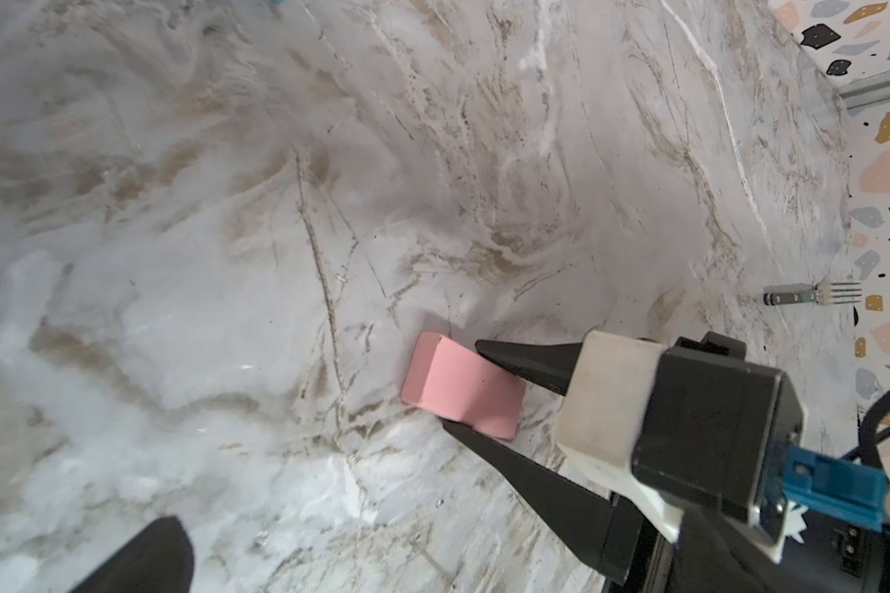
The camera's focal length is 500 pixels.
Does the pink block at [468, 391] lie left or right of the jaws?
From what I can see, right.
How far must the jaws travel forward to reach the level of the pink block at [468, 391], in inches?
4.6 in from the fingertips.
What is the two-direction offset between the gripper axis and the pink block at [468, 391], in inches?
Move the gripper 0.6 in to the right and 2.5 in down.
